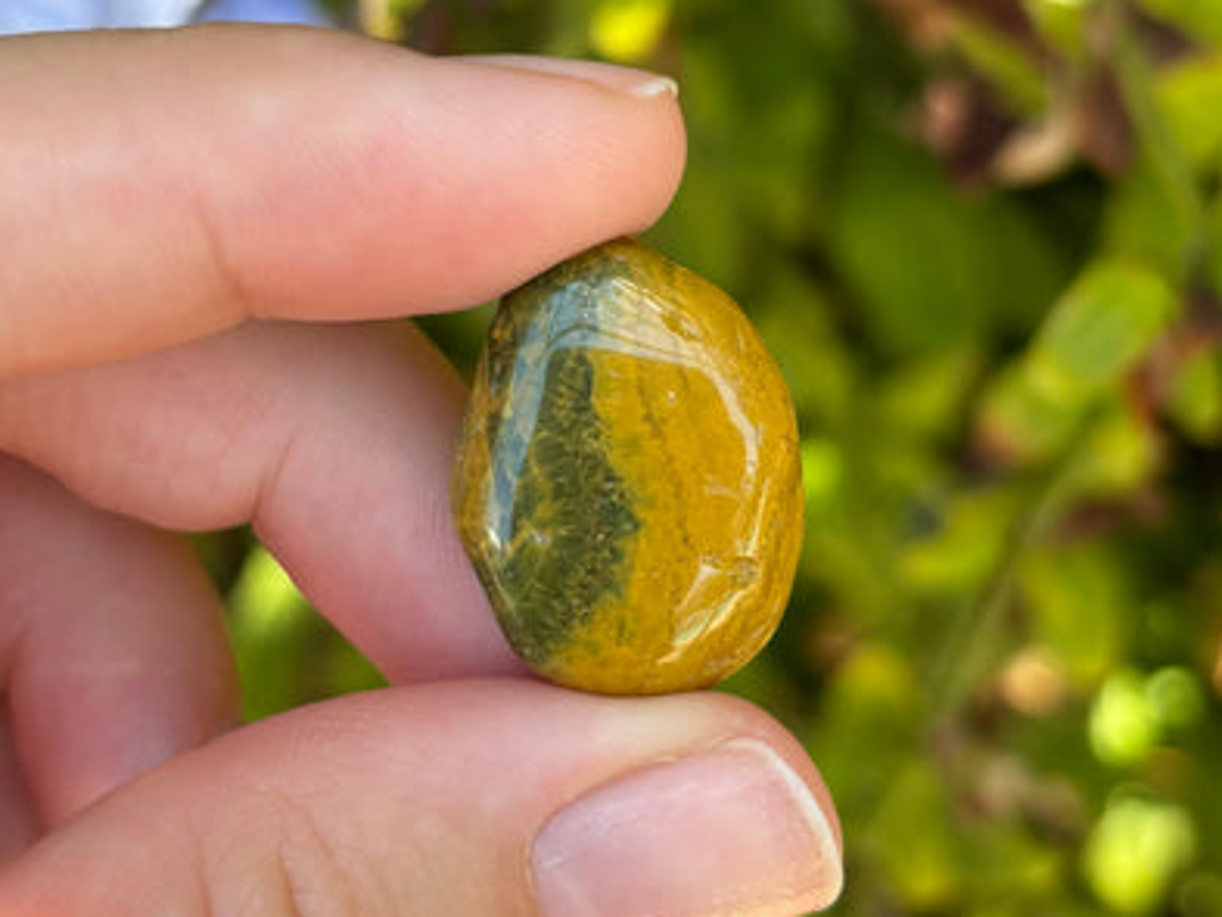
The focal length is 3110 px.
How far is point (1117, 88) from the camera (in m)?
0.211
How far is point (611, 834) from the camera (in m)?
0.180
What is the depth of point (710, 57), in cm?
24.7
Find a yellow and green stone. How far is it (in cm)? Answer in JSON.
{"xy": [629, 477], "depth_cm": 16.8}
